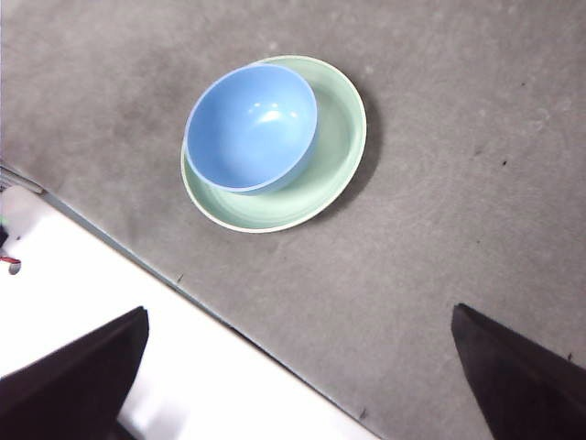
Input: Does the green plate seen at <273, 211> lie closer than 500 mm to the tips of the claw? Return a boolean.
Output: true
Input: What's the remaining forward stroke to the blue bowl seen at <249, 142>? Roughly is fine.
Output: About 0.33 m along the axis.
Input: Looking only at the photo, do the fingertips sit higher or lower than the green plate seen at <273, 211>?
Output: The fingertips are lower in the photo.
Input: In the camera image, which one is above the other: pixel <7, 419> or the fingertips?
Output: In the camera image, the fingertips are above pixel <7, 419>.
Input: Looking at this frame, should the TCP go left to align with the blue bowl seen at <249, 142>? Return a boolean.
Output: true
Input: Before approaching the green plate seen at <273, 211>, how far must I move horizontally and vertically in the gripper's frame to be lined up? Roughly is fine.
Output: Go 0.03 m to the left and 0.07 m down.
